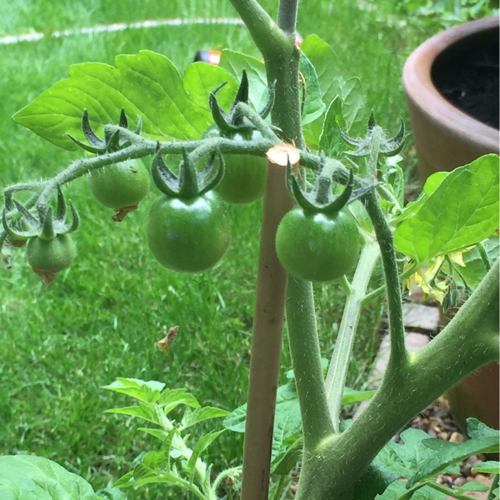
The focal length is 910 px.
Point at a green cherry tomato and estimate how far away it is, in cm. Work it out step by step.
Pixel: (318, 244)
Opposite edges: (276, 242), (360, 246)
Size in pixels = √((360 - 276)² + (246 - 242)²) = 84 px
Physical size ≈ 2.3 cm
Distance from the camera = focal length · physical size / size in pixels = 910 · 2.3 / 84 = 24.9 cm
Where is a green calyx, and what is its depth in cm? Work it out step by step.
Pixel: (324, 190)
Opposite edges: (288, 188), (372, 189)
Size in pixels = √((372 - 288)² + (189 - 188)²) = 84 px
Physical size ≈ 2.2 cm
Distance from the camera = focal length · physical size / size in pixels = 910 · 2.2 / 84 = 23.8 cm
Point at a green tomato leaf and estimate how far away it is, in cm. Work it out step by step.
Pixel: (127, 93)
Opposite edges: (12, 117), (230, 89)
Size in pixels = √((230 - 12)² + (117 - 89)²) = 220 px
Physical size ≈ 7.7 cm
Distance from the camera = focal length · physical size / size in pixels = 910 · 7.7 / 220 = 31.9 cm
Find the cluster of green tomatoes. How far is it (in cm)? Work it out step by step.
Pixel: (198, 209)
Opposite edges: (13, 202), (350, 214)
Size in pixels = √((350 - 13)² + (214 - 202)²) = 337 px
Physical size ≈ 9.2 cm
Distance from the camera = focal length · physical size / size in pixels = 910 · 9.2 / 337 = 24.8 cm
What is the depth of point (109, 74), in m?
0.314
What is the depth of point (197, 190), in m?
0.244
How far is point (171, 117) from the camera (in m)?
0.328
